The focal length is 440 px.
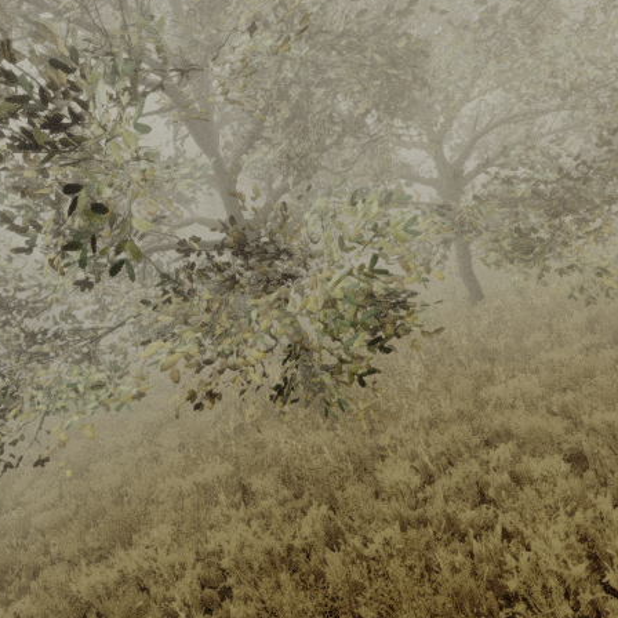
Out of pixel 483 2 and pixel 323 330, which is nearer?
pixel 323 330

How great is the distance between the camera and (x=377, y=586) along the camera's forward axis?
4.43 metres

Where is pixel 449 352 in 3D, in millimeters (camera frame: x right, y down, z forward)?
(3007, 893, 10209)

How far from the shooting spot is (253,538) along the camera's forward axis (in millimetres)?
5669

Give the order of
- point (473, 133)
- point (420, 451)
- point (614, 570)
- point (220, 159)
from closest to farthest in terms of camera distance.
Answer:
point (614, 570), point (420, 451), point (220, 159), point (473, 133)

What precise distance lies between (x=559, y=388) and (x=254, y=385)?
7.46 m

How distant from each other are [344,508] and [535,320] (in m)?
6.41

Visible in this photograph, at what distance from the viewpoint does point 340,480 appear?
22.1ft

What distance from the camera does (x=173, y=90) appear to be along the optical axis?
769 centimetres

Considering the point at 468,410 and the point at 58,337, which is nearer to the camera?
the point at 468,410

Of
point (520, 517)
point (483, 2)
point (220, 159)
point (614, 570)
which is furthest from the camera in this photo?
point (220, 159)

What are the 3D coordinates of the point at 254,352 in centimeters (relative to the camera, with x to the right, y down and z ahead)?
(-64, 47, 497)

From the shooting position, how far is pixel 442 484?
613cm

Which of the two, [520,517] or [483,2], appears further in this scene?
[483,2]

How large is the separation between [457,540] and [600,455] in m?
1.97

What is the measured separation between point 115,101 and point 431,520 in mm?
6106

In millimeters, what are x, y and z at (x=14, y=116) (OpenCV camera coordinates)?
(-2442, -1592, 3289)

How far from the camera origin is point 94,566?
22.4 feet

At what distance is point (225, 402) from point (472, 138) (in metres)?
9.50

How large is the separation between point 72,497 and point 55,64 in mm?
8514

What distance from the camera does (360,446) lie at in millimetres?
7210

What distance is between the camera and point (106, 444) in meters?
11.9

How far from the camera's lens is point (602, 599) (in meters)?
4.07
